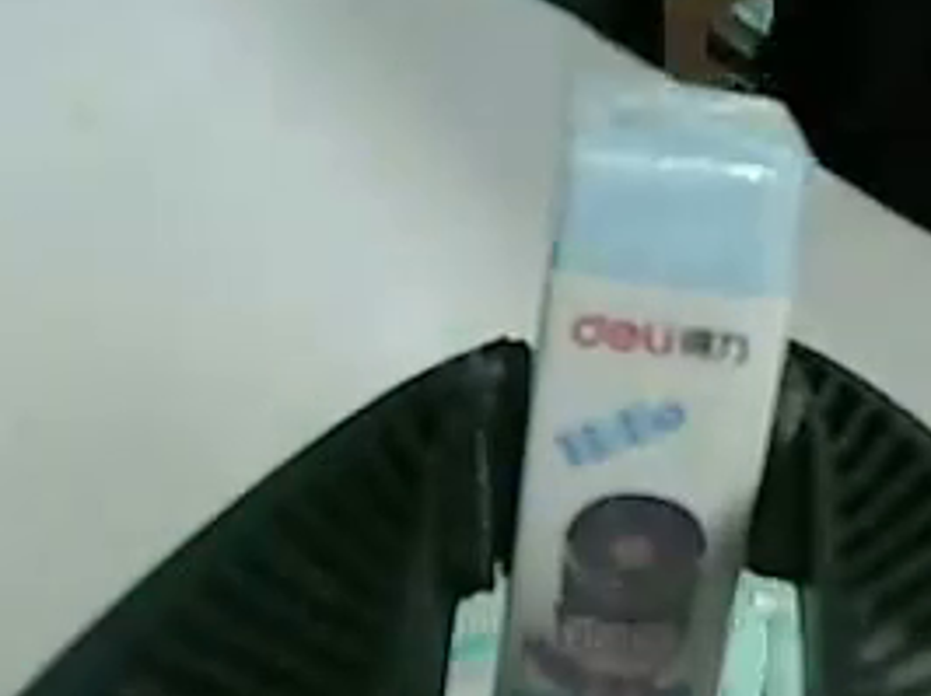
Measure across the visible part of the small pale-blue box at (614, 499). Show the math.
Actual size ~ 1.8 cm
Endpoints: (521, 484), (746, 520)
Apparent size = sqrt((746 - 521)**2 + (520 - 484)**2) = 228 px
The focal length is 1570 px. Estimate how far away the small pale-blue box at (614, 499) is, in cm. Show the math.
Distance from the camera = focal length * actual size / apparent size = 1570 * 1.8 / 228 = 12.4 cm
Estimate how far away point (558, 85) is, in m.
0.64
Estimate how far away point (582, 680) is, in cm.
12.9
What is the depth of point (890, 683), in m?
0.09
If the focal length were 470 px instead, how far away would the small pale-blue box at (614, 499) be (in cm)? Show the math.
Distance from the camera = focal length * actual size / apparent size = 470 * 1.8 / 228 = 3.7 cm
